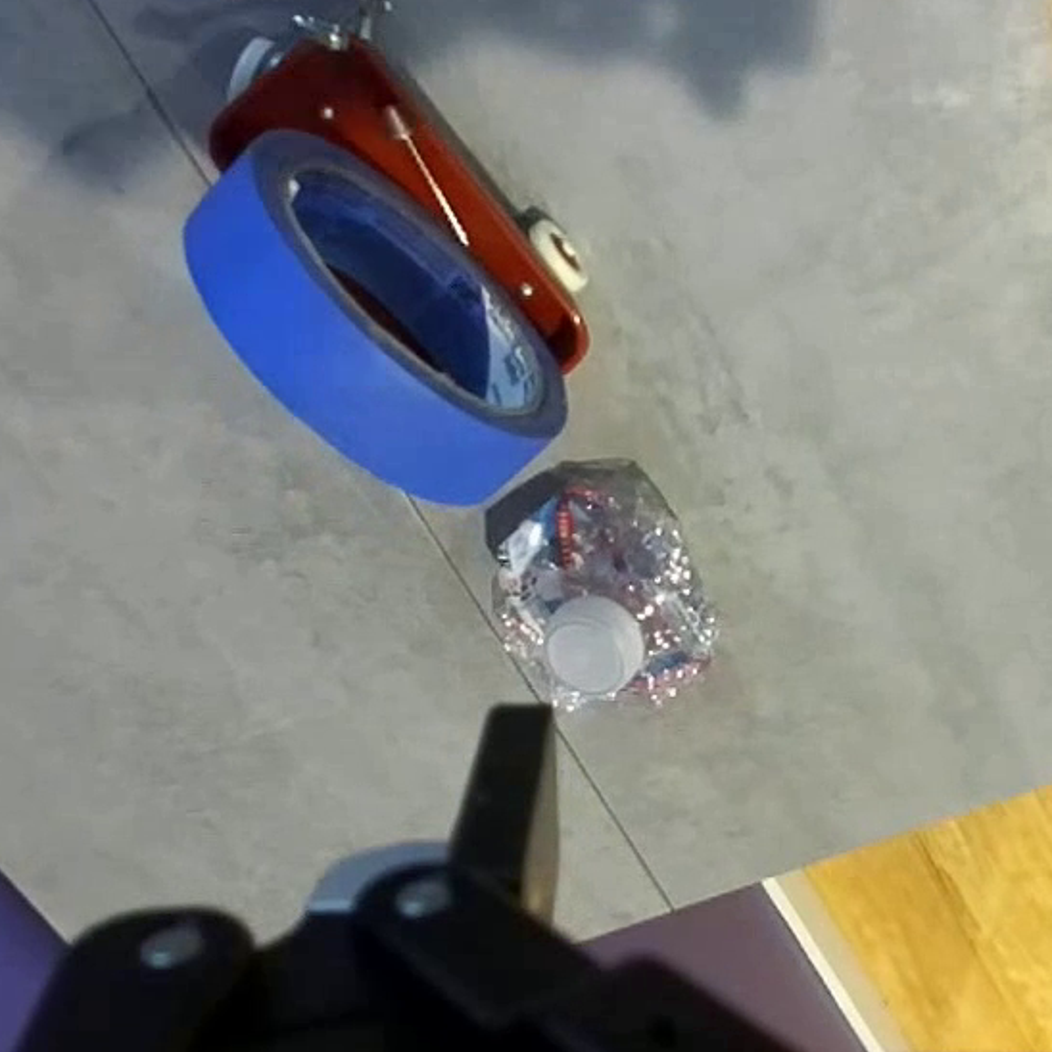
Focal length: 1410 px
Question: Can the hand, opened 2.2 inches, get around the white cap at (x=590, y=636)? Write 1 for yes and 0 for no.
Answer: 1

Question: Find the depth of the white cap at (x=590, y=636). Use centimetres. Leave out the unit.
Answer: 39.2

